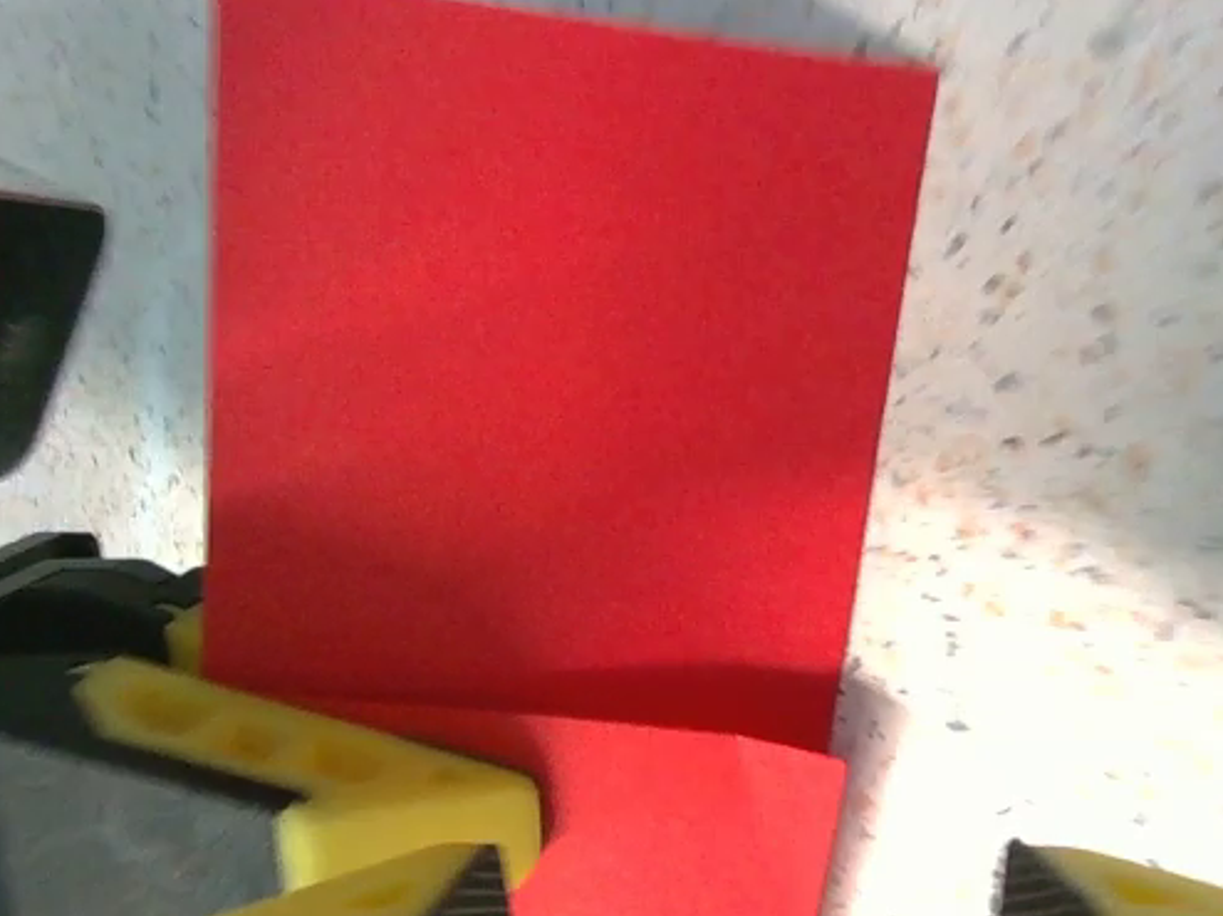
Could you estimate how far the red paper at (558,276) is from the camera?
Approx. 13.3 cm
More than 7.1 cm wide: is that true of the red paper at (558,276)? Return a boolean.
True
